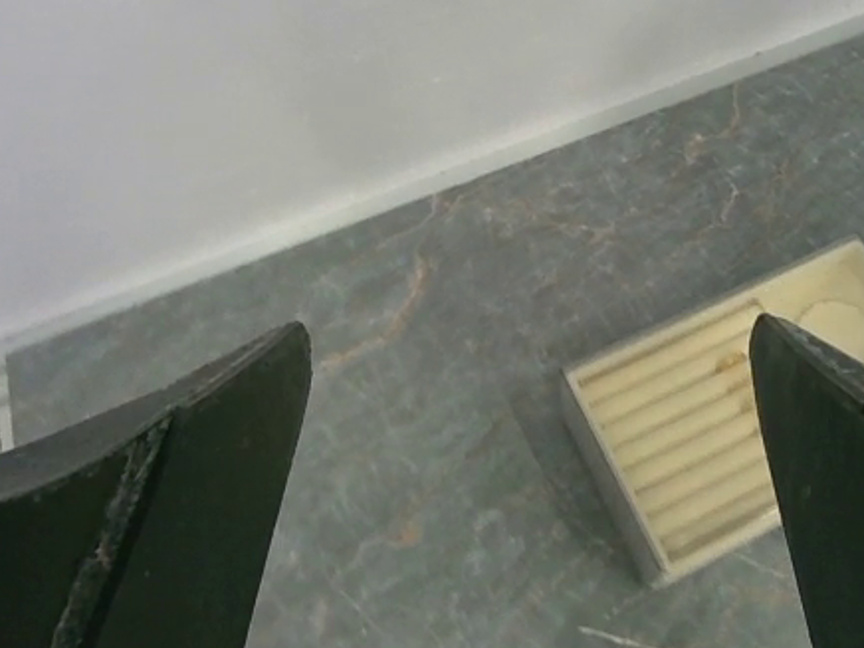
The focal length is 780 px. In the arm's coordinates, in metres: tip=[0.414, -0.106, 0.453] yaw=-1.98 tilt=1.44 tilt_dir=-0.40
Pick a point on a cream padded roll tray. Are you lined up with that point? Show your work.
Cream padded roll tray: at (658, 411)
Where the gripper would land if lowered vertically: (572, 613)
Offset right in the picture ≈ 0.060 m
Offset up in the picture ≈ 0.108 m
Picture right, in the arm's axes = (cos(yaw), sin(yaw)) = (cos(-1.98), sin(-1.98)) = (-0.398, -0.917)
Picture up, in the arm's axes = (-sin(yaw), cos(yaw)) = (0.917, -0.398)
Move = offset right × picture right + offset up × picture up = 0.060 × (-0.398, -0.917) + 0.108 × (0.917, -0.398) = (0.075, -0.098) m
New position = tip + move = (0.414, -0.106) + (0.075, -0.098) = (0.489, -0.204) m
Distance to move = √(0.075² + (-0.098)²) = 0.123 m
Lined up (within 0.02 m)? 0.123 ≥ 0.02, so no
